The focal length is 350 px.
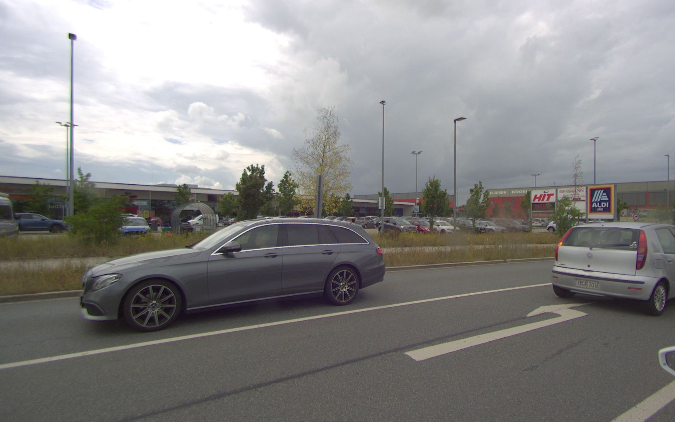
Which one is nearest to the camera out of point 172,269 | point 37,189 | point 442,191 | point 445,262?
point 172,269

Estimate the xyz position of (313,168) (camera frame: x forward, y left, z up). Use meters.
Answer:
(18.57, 1.45, 2.31)

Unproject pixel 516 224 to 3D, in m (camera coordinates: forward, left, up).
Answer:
(37.04, -18.83, -1.14)

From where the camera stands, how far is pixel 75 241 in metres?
11.5

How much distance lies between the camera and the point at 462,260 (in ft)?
40.8

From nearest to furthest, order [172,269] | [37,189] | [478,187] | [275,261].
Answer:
1. [172,269]
2. [275,261]
3. [478,187]
4. [37,189]

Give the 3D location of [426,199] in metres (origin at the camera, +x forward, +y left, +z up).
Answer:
(29.24, -7.30, 1.12)

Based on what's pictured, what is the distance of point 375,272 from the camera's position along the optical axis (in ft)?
21.1

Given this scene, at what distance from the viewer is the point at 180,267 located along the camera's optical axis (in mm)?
4758

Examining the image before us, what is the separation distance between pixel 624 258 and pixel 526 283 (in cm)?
256

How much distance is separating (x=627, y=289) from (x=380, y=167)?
2252 cm

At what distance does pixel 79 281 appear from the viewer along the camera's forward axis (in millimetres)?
7499

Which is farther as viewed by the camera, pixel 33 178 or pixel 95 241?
pixel 33 178

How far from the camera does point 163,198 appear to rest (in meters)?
62.4

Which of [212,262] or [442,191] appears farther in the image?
[442,191]

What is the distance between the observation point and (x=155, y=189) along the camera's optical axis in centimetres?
6012

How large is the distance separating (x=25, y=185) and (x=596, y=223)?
78.8 m

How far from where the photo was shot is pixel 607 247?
5778mm

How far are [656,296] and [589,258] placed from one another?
1.10m

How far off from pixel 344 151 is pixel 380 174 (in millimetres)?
9827

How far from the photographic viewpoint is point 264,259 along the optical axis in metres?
5.31

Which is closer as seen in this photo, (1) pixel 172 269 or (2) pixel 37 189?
(1) pixel 172 269

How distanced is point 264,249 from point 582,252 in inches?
216
